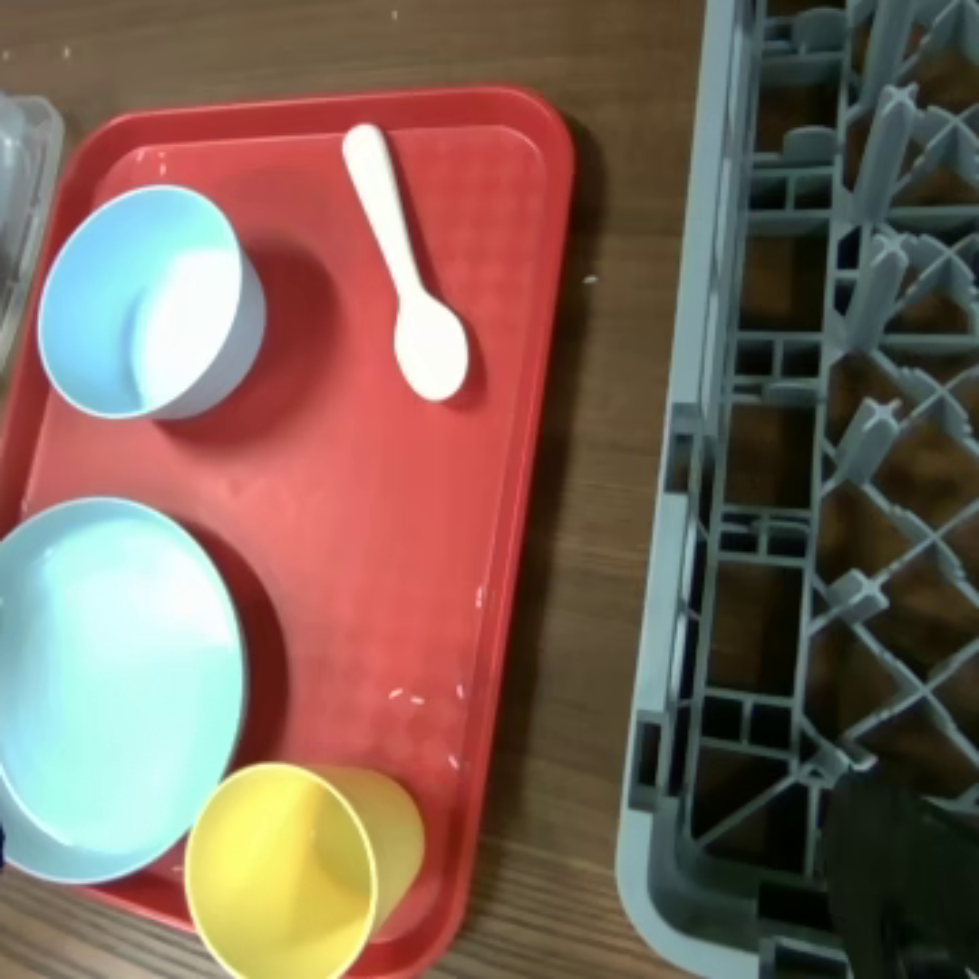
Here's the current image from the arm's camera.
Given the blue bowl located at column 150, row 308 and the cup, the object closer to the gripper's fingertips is the cup.
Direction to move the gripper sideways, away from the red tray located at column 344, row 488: right.
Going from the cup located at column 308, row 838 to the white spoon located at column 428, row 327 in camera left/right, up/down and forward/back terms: 5 cm right, 22 cm up and 5 cm forward.
